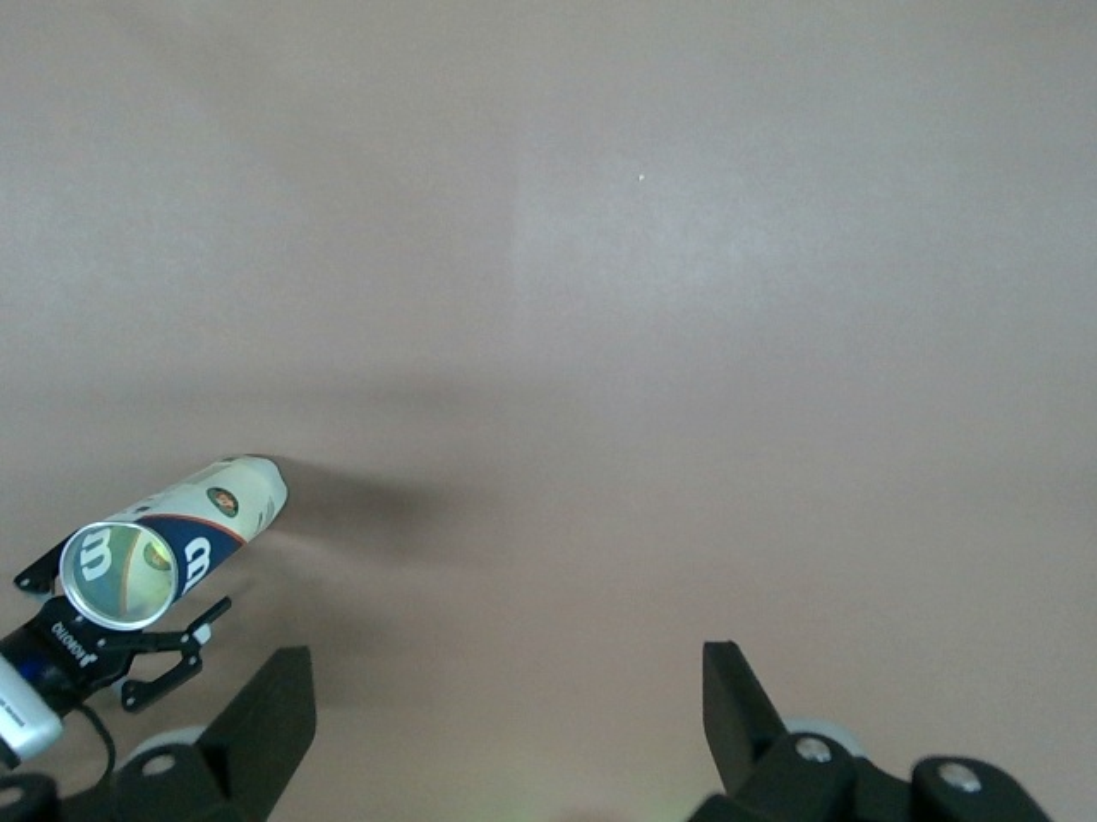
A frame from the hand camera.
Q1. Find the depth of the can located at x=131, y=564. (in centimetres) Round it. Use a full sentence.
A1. The can located at x=131, y=564 lies at roughly 48 centimetres from the camera.

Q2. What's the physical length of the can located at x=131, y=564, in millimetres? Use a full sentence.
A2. Based on the photo, the length of the can located at x=131, y=564 is estimated at 194 millimetres.

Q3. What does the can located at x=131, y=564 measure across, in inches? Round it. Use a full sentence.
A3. To grasp the can located at x=131, y=564, the gripper must open about 3 inches.

